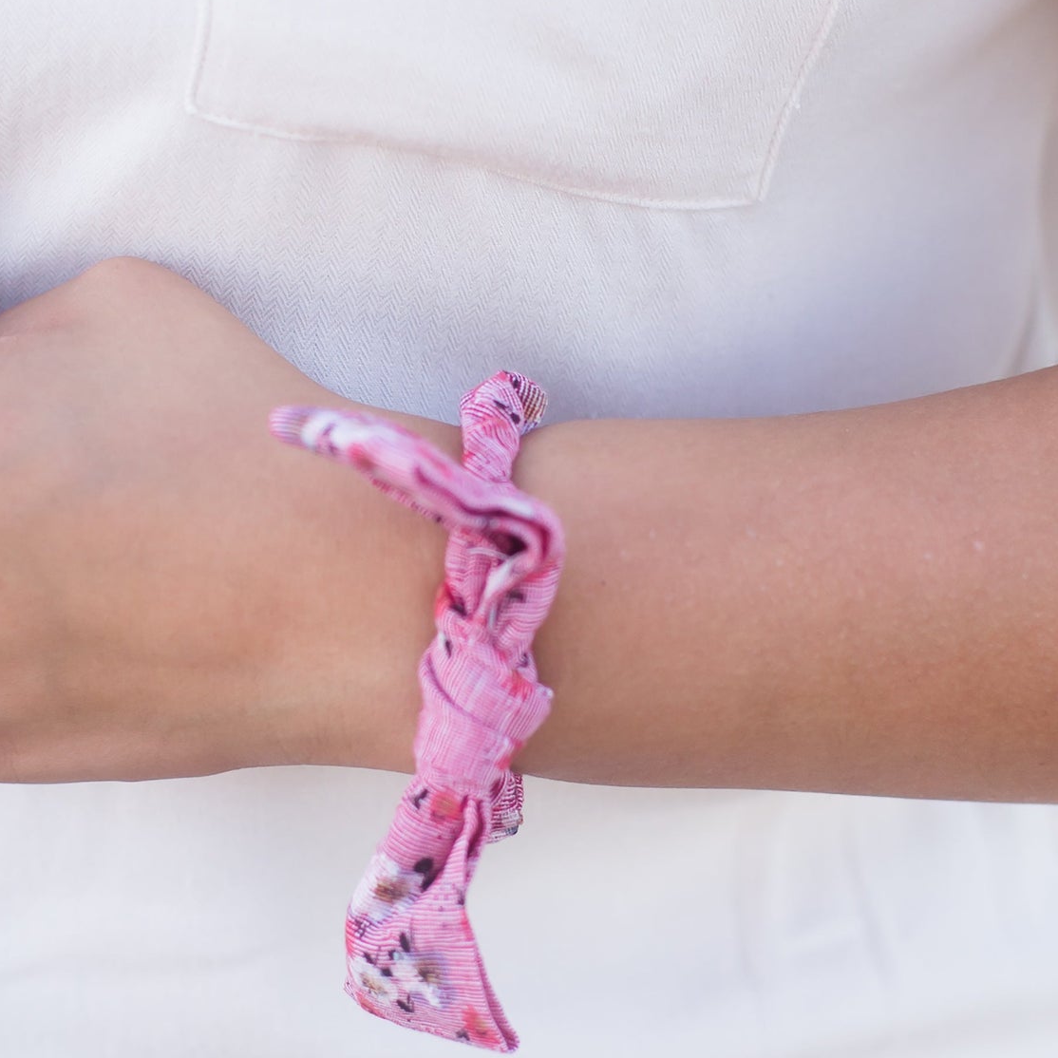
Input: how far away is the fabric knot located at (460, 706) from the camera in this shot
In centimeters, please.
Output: 43.0 cm
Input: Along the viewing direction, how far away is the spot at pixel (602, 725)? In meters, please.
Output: 0.454 m
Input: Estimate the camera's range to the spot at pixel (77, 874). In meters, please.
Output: 0.512 m
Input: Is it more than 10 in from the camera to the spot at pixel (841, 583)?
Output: yes
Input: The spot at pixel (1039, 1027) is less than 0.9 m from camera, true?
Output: yes
